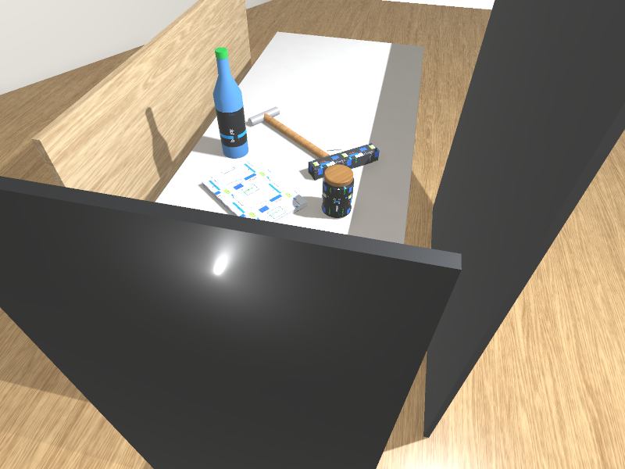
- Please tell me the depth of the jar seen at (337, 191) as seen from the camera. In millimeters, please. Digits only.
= 989
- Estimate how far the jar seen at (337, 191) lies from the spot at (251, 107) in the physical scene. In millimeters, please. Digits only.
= 611
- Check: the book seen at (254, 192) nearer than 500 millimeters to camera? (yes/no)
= no
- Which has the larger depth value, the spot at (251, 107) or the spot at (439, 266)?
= spot at (251, 107)
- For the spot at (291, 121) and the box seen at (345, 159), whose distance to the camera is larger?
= spot at (291, 121)
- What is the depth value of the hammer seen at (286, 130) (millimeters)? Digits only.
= 1291
